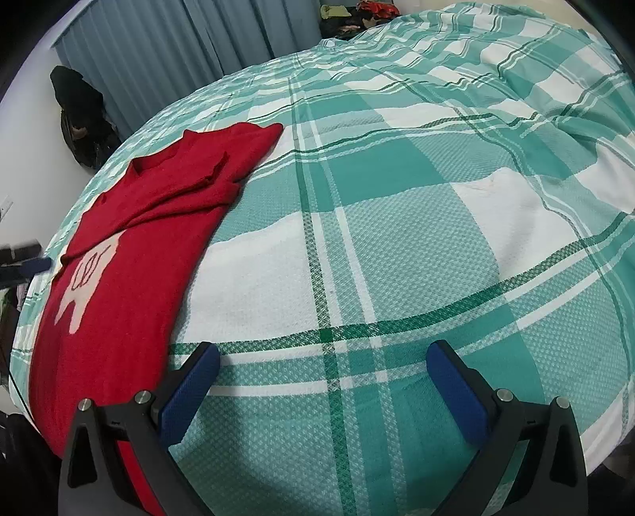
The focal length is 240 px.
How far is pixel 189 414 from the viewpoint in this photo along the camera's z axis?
7.1 cm

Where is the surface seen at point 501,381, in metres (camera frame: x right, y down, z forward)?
(0.073, 0.044, 0.071)

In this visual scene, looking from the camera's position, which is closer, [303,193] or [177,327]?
[177,327]

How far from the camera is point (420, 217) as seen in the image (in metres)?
0.126

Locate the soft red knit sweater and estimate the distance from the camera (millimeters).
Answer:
[131, 254], 169 millimeters

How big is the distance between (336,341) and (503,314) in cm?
7.7

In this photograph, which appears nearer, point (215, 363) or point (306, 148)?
point (215, 363)

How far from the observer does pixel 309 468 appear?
7.1 centimetres

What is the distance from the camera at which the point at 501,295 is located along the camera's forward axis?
9.0 centimetres

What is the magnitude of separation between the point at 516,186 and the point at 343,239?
0.131 meters

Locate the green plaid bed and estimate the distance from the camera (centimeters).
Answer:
(397, 222), 12.8 centimeters

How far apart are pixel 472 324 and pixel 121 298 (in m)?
0.220

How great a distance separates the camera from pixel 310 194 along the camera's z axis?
0.160 metres

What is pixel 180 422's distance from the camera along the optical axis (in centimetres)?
6.3

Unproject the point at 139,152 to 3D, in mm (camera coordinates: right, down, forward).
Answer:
(-468, -310, 446)

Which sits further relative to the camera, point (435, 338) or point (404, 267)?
point (404, 267)

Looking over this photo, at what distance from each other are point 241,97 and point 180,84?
2.014 m

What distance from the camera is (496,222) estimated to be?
0.365ft

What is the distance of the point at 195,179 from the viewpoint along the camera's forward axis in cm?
22.0
